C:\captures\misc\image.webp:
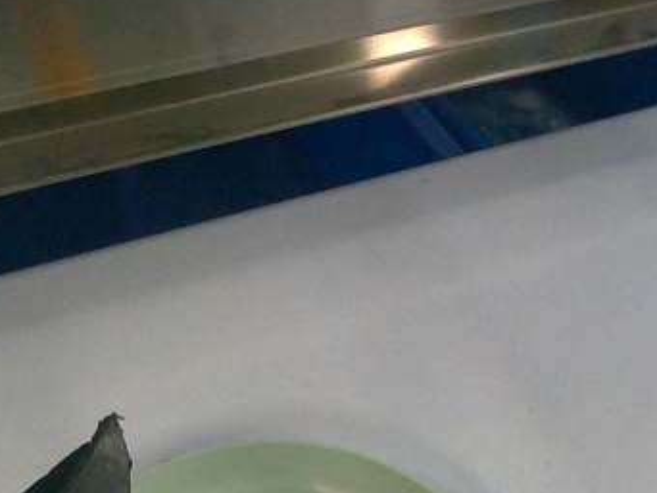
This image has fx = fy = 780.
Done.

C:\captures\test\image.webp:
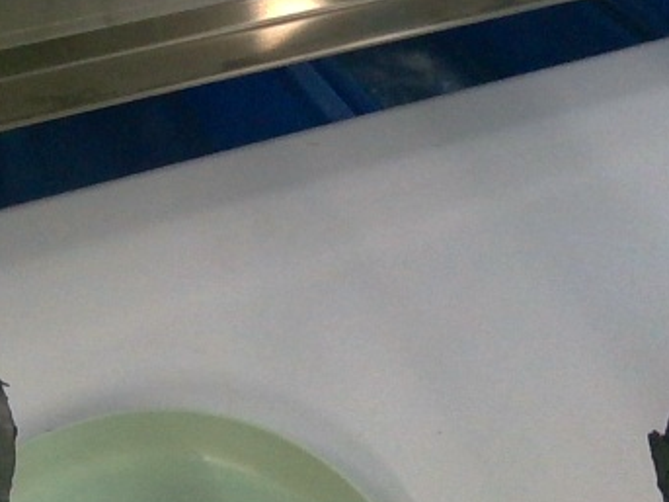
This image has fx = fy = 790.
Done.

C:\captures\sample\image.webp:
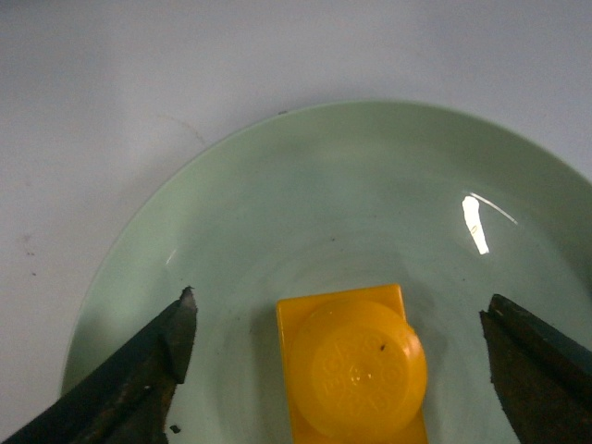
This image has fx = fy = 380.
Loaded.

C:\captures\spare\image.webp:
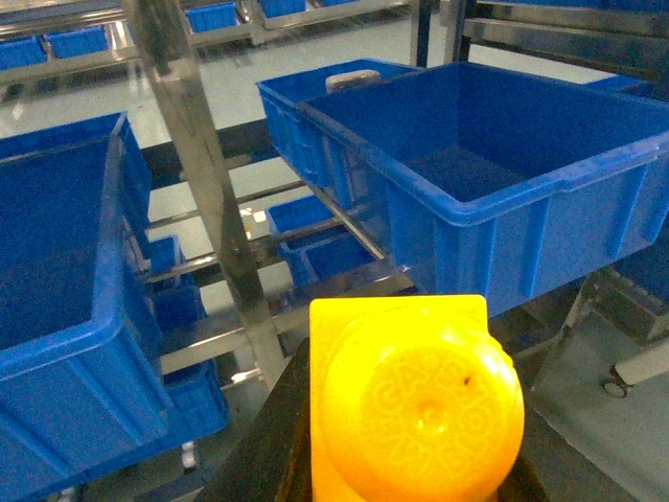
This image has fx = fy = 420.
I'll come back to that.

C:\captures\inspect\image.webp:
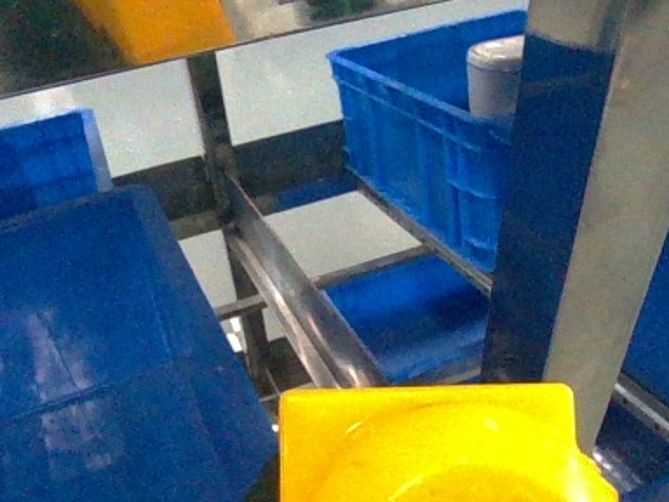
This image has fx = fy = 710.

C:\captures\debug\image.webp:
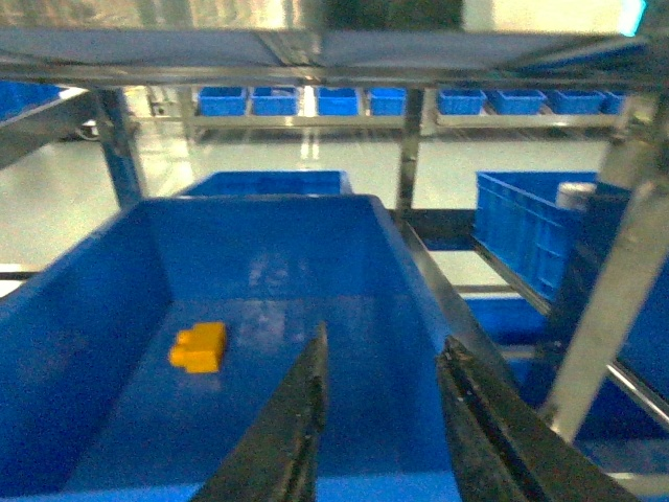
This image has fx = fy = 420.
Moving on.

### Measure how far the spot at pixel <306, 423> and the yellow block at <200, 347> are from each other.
47.4 centimetres.

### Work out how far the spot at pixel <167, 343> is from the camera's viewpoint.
57.1 centimetres.

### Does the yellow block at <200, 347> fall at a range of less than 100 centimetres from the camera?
Yes.

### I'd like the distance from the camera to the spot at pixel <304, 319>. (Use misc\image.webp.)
33.2 centimetres.

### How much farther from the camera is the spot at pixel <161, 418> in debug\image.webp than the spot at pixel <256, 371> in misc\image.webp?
14.6 centimetres.

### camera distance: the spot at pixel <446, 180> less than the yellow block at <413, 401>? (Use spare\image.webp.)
No.

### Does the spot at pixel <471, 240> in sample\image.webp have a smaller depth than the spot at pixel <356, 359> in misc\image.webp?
Yes.

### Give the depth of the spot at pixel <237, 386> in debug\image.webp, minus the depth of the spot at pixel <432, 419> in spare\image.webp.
44.4 centimetres.

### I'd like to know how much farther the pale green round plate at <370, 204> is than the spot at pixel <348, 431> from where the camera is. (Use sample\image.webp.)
5.0 centimetres.

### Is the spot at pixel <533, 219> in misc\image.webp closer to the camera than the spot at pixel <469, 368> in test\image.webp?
No.

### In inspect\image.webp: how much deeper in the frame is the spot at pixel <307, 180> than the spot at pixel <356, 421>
97.9 centimetres.

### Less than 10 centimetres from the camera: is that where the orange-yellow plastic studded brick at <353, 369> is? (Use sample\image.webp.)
Yes.

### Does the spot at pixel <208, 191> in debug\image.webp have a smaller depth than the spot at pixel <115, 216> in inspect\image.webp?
No.

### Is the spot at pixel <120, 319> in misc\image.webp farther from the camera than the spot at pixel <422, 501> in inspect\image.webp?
Yes.

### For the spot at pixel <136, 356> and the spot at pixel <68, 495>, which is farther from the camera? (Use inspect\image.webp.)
The spot at pixel <136, 356>.

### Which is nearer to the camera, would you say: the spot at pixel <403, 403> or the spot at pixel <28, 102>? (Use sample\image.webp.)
The spot at pixel <403, 403>.

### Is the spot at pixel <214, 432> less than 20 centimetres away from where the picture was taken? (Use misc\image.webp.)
No.

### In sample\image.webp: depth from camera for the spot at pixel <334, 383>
8.4 centimetres.

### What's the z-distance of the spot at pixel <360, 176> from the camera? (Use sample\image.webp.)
13.1 centimetres.

